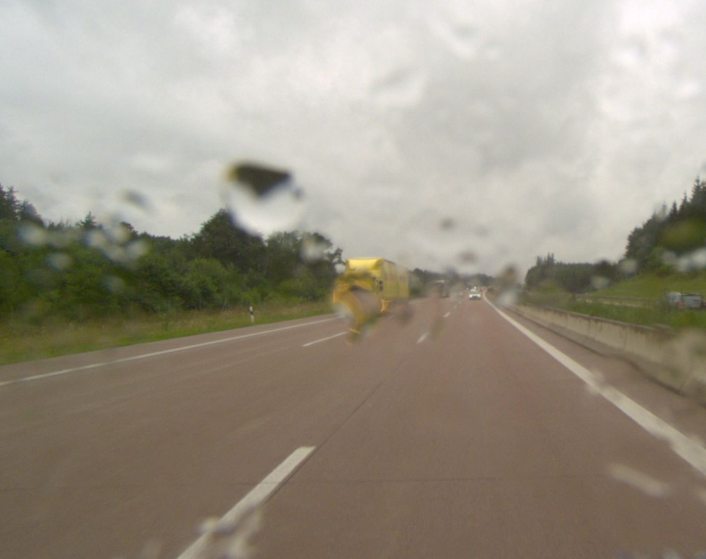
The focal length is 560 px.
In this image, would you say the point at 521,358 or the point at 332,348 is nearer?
the point at 521,358

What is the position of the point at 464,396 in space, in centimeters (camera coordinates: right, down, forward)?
(183, 185, 864)

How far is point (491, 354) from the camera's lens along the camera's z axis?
14010mm

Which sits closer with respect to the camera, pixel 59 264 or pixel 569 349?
pixel 569 349

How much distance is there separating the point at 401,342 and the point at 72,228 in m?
49.9

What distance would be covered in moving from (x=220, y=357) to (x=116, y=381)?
3901 millimetres

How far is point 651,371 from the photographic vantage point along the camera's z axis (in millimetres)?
8615

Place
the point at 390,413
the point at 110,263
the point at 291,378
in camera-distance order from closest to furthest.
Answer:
the point at 390,413 → the point at 291,378 → the point at 110,263

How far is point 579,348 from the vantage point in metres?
14.2

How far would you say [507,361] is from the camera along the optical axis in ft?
41.6

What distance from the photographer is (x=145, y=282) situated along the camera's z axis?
153 ft

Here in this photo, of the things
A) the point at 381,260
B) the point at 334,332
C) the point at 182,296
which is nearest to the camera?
the point at 334,332

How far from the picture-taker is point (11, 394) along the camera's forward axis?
11897mm

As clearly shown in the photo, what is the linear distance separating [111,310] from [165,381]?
34.2 meters

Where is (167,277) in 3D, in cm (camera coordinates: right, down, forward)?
(-1443, -6, 5105)

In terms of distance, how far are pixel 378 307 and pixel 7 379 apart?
2471cm

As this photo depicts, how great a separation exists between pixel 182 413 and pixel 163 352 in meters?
10.6

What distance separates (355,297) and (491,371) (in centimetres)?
2614

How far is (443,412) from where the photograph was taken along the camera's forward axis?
7.64 metres

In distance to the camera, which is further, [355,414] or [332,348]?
[332,348]

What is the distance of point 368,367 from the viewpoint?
12861mm

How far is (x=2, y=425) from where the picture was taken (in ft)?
29.4

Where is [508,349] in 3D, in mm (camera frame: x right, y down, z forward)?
(4403, 1945, 15022)
